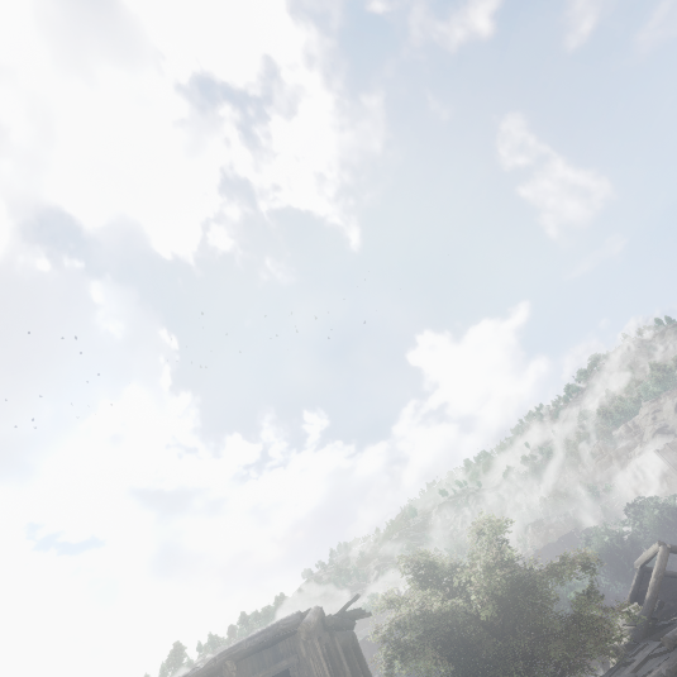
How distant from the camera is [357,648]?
16020mm

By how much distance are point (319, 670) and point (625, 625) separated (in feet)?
67.1

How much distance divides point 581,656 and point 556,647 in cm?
118

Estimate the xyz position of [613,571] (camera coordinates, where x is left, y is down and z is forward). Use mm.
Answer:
(-37712, 32243, 54274)

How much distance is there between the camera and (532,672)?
19041mm

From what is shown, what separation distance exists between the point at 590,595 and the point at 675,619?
4872 mm

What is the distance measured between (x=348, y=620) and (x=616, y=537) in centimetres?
5637

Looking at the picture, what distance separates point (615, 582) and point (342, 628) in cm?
5912

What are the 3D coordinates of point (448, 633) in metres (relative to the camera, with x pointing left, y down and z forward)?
(-5.36, 14.42, 19.19)

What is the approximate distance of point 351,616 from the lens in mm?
14429

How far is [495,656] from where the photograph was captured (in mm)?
18974

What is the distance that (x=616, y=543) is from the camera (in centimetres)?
5398

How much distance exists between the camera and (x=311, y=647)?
35.9 ft

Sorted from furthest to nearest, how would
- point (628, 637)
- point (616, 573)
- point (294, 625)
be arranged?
point (616, 573) → point (628, 637) → point (294, 625)

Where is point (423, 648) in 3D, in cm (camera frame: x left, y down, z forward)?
(-428, 1568, 1984)

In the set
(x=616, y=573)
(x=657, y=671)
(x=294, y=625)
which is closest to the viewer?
(x=294, y=625)

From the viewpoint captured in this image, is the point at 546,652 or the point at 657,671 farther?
the point at 546,652

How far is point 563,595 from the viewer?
177 ft

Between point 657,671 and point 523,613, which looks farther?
point 523,613

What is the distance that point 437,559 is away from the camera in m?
24.8

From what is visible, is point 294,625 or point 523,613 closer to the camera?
point 294,625

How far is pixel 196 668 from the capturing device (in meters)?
11.4

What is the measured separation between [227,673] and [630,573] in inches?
2486
